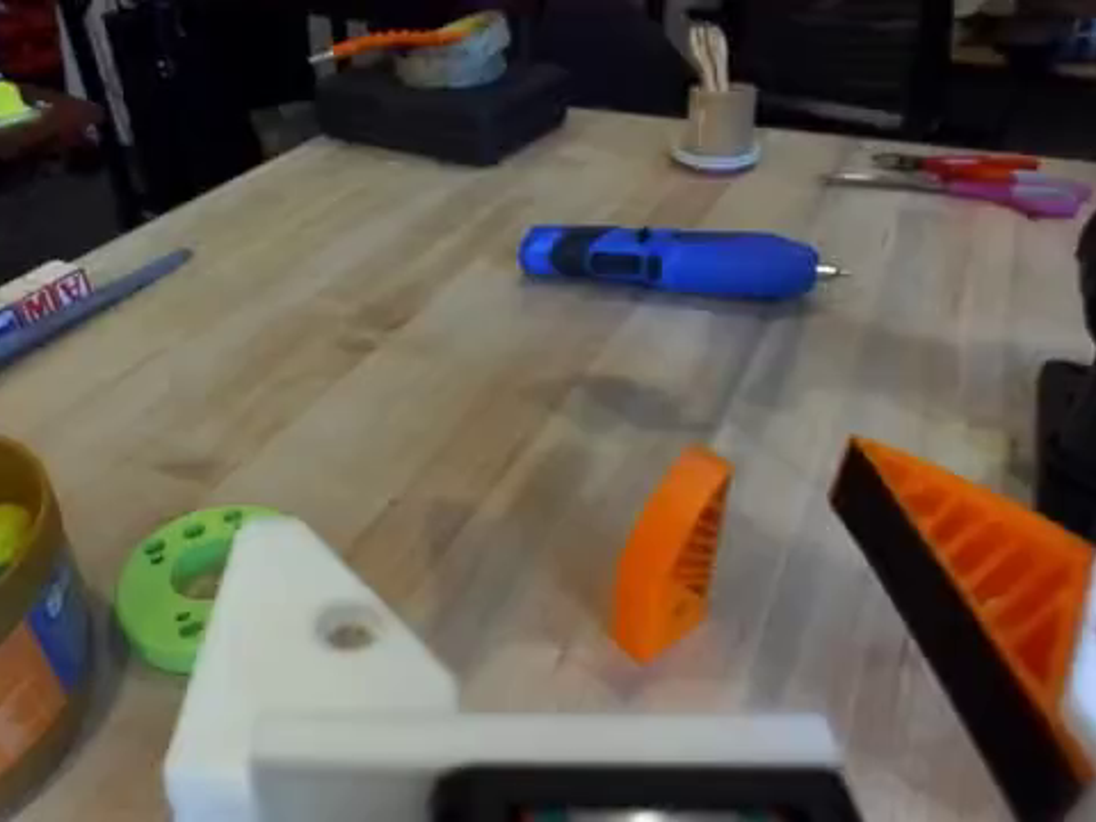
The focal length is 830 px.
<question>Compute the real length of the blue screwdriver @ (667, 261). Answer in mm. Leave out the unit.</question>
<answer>230</answer>
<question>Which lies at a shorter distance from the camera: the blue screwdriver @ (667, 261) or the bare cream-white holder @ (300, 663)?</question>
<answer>bare cream-white holder</answer>
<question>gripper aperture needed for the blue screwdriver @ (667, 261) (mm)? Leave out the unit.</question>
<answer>44</answer>
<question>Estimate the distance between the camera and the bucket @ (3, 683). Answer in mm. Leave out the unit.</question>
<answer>279</answer>
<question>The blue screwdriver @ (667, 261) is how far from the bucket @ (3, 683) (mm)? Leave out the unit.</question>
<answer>464</answer>
